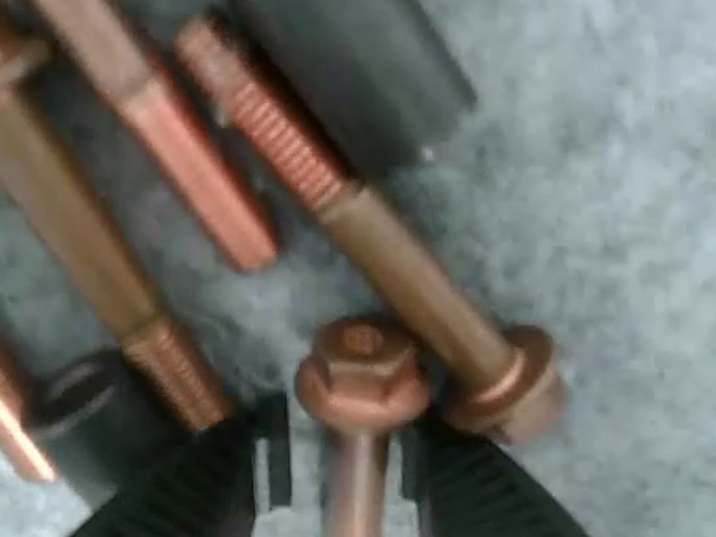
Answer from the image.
The grey carpet located at (674, 230) and the dark sleeve located at (341, 24) sit about 6 cm from each other.
Looking at the copper bolt located at (360, 376) and the spot at (697, 423), the one further back is the spot at (697, 423).
From the camera's viewpoint, the farther of the spot at (232, 479) and the dark sleeve located at (341, 24) is the spot at (232, 479).
From the viewpoint of this photo, the spot at (501, 103) is 10 cm away.
The actual distance between the spot at (697, 423) and the copper bolt located at (360, 376) is close to 7 cm.
The z-distance from the camera to the spot at (5, 246) is 10 cm.
